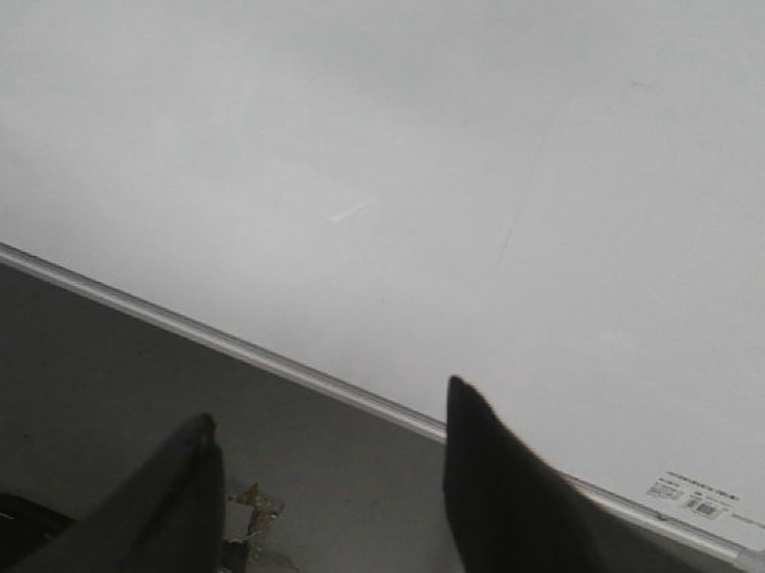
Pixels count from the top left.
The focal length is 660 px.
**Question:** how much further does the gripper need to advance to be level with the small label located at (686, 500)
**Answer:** 0.223 meters.

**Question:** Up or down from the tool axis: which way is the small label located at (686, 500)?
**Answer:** Down.

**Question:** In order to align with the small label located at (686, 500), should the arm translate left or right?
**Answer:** Right.

